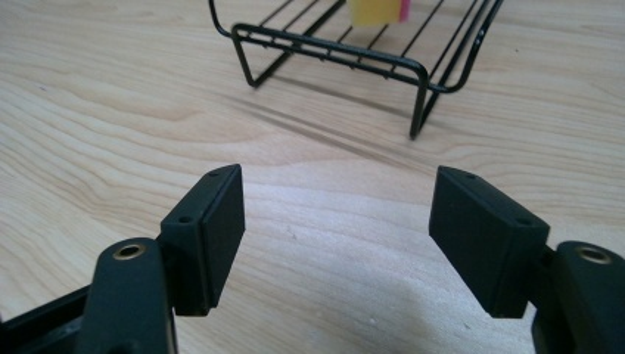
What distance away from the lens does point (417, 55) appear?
213mm

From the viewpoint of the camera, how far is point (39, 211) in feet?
0.552

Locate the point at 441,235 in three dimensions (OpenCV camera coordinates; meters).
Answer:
(0.039, 0.018, 0.097)

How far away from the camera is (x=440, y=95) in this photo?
0.613 feet

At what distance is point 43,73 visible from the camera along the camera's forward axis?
0.839ft

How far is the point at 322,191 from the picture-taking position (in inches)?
6.14

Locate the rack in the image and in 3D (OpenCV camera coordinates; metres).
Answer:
(347, 50), at (0.016, -0.057, 0.146)

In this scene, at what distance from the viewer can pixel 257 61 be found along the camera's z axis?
229mm

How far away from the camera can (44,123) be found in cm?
21.5

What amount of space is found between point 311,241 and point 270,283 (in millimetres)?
25

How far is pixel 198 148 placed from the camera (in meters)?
0.183

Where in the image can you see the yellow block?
(375, 12)

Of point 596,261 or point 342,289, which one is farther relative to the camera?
point 342,289

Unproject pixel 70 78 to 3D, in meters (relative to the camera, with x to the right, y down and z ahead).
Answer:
(-0.186, -0.075, 0.244)

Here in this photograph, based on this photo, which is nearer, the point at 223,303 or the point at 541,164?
the point at 223,303

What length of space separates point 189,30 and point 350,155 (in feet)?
0.643

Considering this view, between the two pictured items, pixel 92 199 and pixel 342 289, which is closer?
pixel 342 289

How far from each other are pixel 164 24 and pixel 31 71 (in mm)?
112

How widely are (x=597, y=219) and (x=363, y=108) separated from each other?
0.391ft
